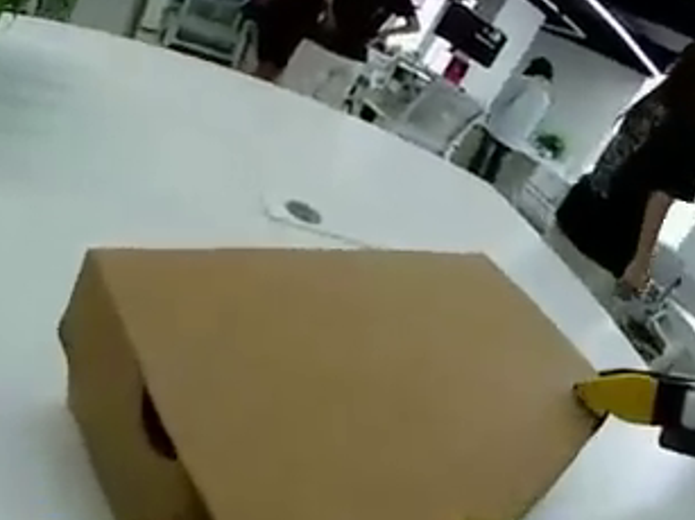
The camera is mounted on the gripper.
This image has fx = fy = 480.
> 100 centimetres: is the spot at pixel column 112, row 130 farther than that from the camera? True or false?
False.
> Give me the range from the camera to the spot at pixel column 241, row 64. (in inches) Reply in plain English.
From where the picture was taken, the spot at pixel column 241, row 64 is about 109.8 inches away.
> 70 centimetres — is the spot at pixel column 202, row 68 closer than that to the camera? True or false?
False.
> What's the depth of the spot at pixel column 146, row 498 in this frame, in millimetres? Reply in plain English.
The camera sees the spot at pixel column 146, row 498 at a depth of 128 millimetres.
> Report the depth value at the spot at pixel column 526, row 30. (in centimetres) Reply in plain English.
Measured from the camera, the spot at pixel column 526, row 30 is 600.8 centimetres away.
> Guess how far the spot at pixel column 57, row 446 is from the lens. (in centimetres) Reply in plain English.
The distance from the camera to the spot at pixel column 57, row 446 is 17.1 centimetres.
